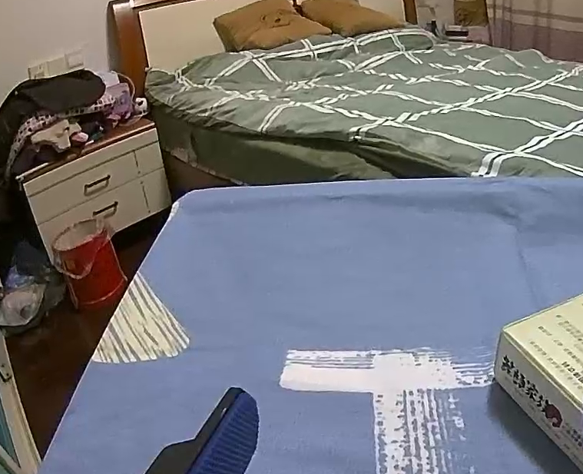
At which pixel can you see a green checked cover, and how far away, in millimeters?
(458, 114), 1166 millimeters

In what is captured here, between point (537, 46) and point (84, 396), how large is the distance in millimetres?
3398

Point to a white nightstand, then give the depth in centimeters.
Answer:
(97,183), 173.6 centimeters

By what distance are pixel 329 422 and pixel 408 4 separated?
125.09 inches

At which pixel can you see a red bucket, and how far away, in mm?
(86, 263), 1604 mm

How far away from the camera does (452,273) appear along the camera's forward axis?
0.268 metres

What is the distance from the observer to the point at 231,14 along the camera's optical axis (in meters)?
2.134

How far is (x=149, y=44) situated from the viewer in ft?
6.603

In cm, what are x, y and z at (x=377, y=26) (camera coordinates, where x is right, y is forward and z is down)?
(40.9, 235.9, -114.6)

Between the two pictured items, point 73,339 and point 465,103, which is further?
point 73,339

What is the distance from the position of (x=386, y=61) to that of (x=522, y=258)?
1.844 metres

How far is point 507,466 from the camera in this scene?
6.10 inches

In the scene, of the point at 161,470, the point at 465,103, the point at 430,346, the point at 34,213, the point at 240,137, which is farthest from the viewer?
the point at 34,213

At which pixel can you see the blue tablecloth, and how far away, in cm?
(343, 267), 28.6 cm

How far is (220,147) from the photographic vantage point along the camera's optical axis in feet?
4.950

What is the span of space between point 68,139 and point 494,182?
5.496 ft

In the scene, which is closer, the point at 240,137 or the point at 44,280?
the point at 240,137

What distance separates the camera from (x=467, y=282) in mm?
259

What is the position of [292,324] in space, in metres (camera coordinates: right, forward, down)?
(0.000, 0.253, 0.047)

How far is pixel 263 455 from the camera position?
0.184m

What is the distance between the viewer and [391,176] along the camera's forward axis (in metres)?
0.987
